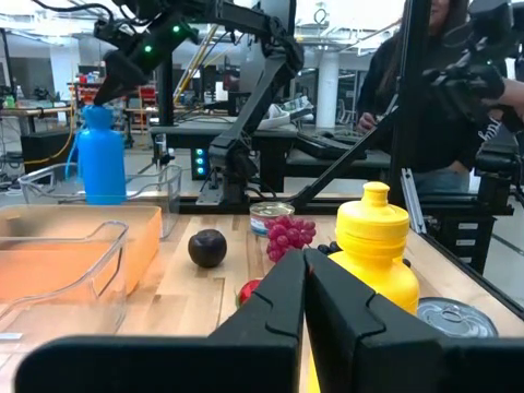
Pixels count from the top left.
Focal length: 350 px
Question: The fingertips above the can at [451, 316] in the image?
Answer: Yes

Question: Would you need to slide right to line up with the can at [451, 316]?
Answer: Yes

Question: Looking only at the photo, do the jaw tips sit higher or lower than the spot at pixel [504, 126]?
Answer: Lower

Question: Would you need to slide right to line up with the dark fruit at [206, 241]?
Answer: No

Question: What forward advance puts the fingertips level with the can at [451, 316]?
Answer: Roughly 21.7 cm

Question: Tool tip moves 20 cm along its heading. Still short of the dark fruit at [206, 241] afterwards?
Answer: Yes

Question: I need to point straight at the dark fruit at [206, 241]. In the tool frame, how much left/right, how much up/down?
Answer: Left by 10.7 cm / down by 18.2 cm

